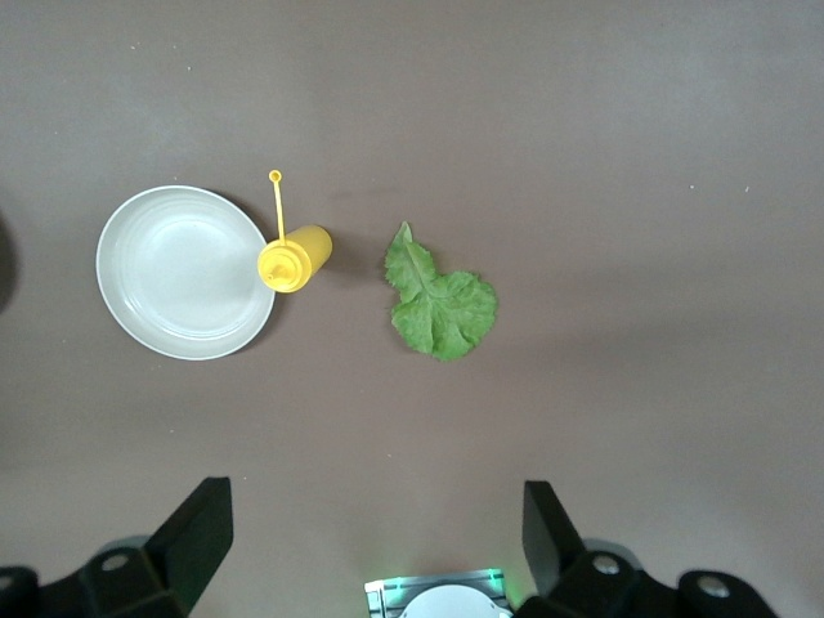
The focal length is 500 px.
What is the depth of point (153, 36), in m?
0.508
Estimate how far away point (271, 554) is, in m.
0.680
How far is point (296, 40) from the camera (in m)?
0.512
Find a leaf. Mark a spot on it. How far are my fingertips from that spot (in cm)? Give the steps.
Where the fingertips would meet: pixel (382, 492), depth ~ 16.4 cm
Leaf: pixel (444, 312), depth ~ 58.6 cm
Ahead = object depth - fingertip depth = 58.6 - 16.4 = 42.2 cm
Right of the fingertips ~ 4.6 cm
Down from the fingertips ~ -5.8 cm
Distance = sqrt(ahead**2 + right**2 + down**2) = sqrt(42.2**2 + 4.6**2 + (-5.8)**2) = 42.8 cm
